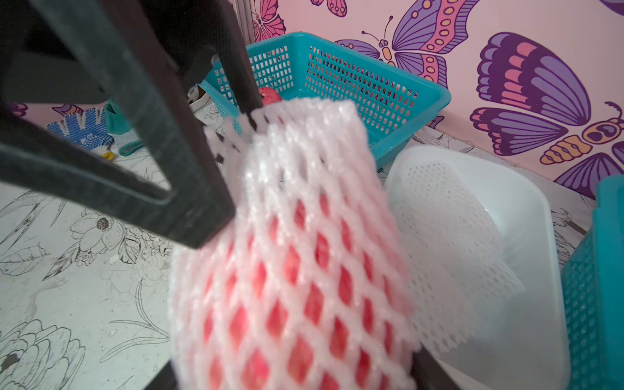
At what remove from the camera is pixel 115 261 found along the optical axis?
0.288 metres

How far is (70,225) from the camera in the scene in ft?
1.048

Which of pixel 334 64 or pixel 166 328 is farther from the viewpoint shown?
pixel 334 64

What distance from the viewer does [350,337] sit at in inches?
1.94

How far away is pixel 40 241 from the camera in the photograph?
0.303m

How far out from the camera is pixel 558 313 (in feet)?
0.648

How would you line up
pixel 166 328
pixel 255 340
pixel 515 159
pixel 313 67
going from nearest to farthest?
1. pixel 255 340
2. pixel 166 328
3. pixel 515 159
4. pixel 313 67

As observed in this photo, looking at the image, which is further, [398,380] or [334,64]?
[334,64]

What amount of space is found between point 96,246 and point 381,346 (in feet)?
1.283

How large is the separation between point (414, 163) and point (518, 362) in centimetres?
21.3

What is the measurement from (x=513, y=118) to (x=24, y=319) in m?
0.700

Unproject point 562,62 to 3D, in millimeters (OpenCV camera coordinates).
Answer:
(334, -165, 334)

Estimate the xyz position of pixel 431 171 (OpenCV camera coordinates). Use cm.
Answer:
(15.4, -2.9, 32.0)

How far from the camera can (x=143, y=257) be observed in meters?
0.292

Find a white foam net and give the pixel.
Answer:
(307, 210)

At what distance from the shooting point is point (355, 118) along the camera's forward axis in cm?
7.2

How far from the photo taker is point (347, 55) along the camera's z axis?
429mm

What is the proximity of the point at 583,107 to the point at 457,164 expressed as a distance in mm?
191
